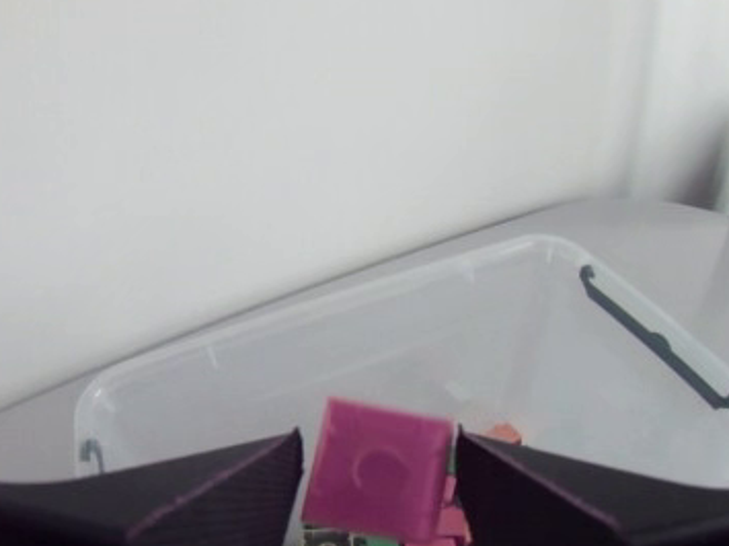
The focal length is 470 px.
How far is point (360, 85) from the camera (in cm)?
42.7
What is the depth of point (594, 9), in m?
0.505
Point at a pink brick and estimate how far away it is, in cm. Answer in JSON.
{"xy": [380, 454], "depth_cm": 9.3}
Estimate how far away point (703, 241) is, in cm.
61.0
